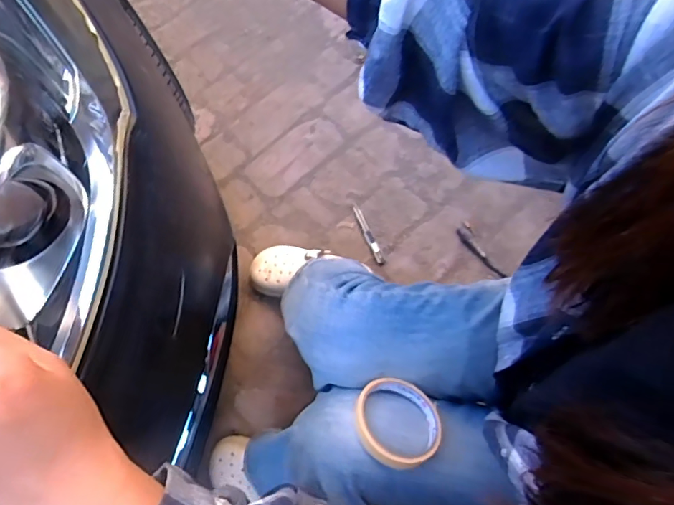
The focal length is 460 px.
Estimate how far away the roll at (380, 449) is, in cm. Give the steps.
Edge pixels: (398, 378), (398, 469)
Physical size across the view ≈ 9.1 cm
Size in pixels = 469 − 378 = 91 px
Distance = focal length × physical size / size in pixels = 460 × 9.1 / 91 = 46.0 cm
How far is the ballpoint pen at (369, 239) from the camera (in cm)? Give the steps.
Edge pixels: (353, 205), (382, 265)
Physical size across the view ≈ 14.4 cm
Size in pixels = √((382 − 353)² + (265 − 205)²) = 67 px
Distance = focal length × physical size / size in pixels = 460 × 14.4 / 67 = 98.9 cm
